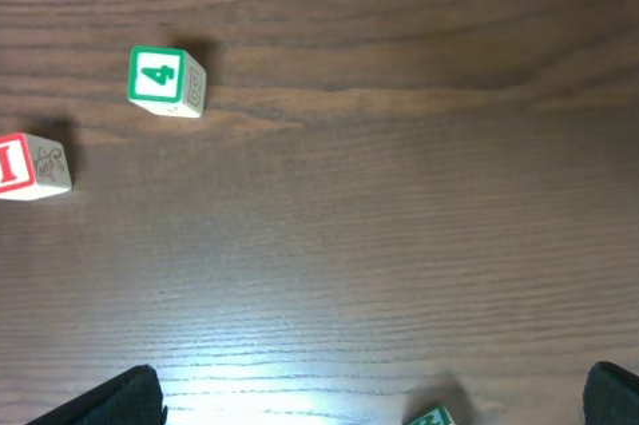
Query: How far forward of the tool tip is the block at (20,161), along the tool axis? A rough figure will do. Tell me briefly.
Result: About 154 mm, forward only.
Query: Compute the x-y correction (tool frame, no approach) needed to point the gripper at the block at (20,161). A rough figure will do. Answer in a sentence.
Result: That's 187 mm to the left and 13 mm up.
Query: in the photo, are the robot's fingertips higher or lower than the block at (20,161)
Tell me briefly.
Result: The robot's fingertips are lower in the photo.
